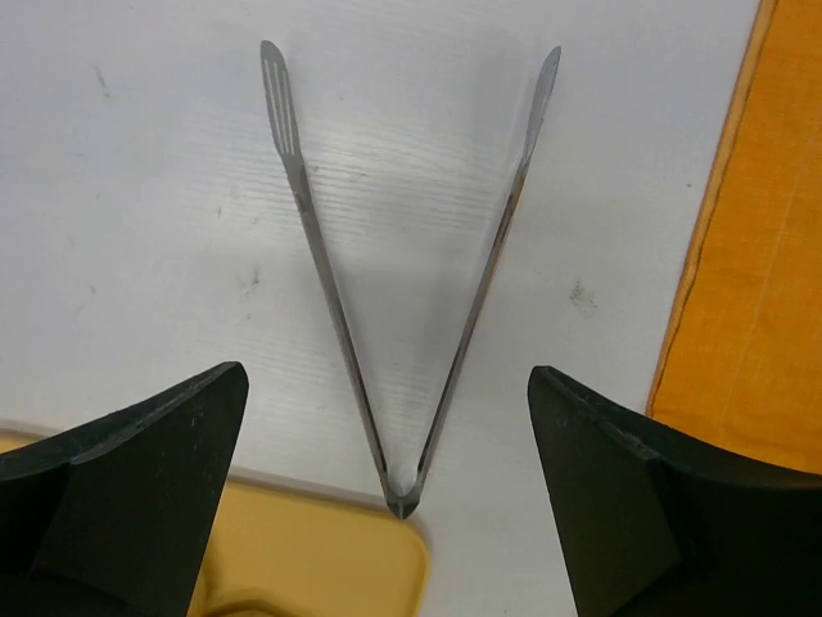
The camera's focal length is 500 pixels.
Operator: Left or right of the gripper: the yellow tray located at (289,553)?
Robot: left
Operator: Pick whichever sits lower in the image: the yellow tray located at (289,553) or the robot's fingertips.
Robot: the yellow tray located at (289,553)
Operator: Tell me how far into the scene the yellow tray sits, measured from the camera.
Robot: 326mm
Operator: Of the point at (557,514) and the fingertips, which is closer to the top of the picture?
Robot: the fingertips
